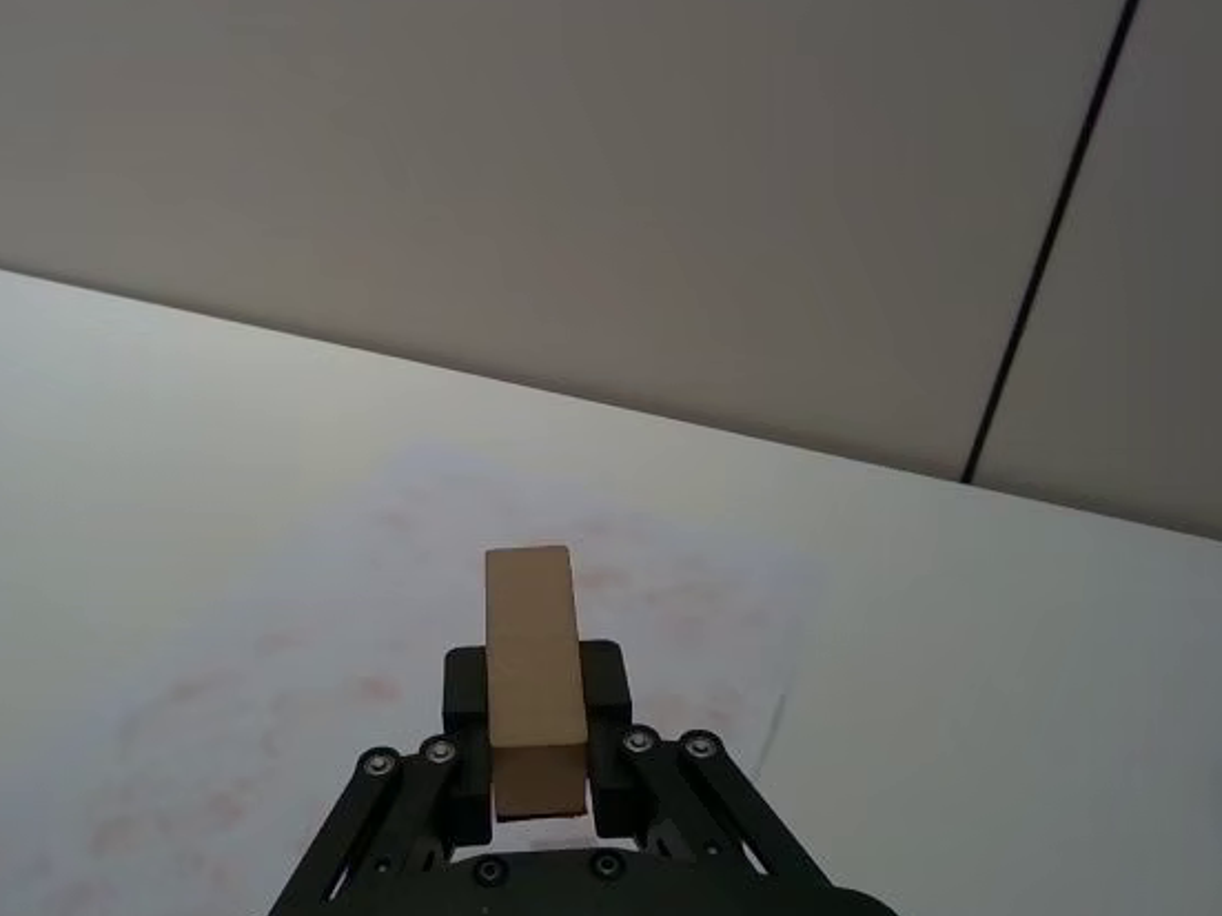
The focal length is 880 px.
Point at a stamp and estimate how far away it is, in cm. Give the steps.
Location: (528, 657)
Edge pixels: (527, 549), (543, 817)
Size in the image = √((543 − 527)² + (817 − 549)²) = 268 px
Real size ≈ 5.2 cm
Distance = focal length × real size ÷ size in the image = 880 × 5.2 ÷ 268 = 17.1 cm
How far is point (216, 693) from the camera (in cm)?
30.7
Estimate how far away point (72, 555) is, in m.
0.37
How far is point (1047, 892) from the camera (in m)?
0.25
